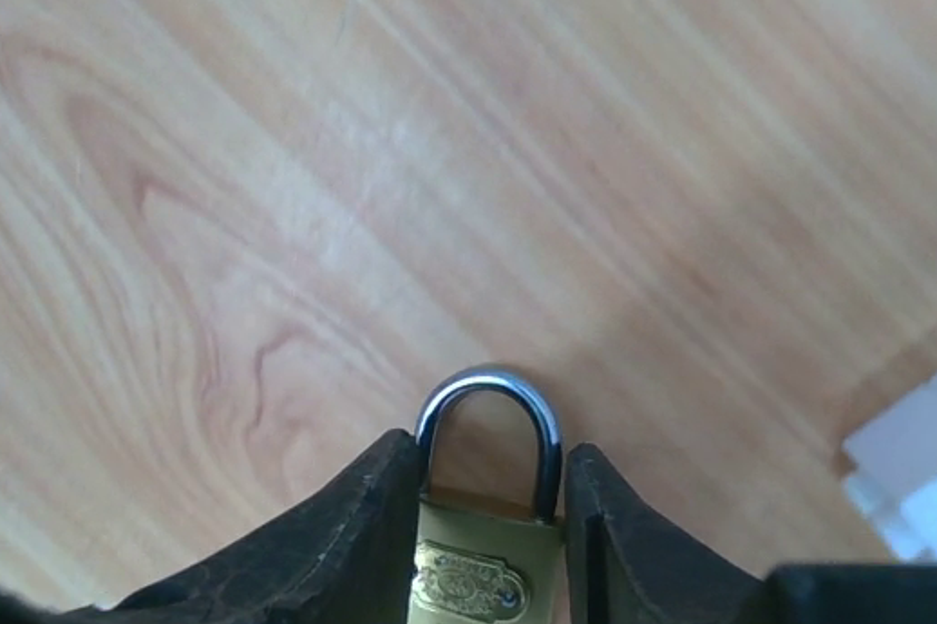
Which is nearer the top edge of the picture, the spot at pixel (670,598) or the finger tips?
The finger tips

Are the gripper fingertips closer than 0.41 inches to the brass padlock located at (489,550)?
No

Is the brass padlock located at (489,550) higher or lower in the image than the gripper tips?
Lower

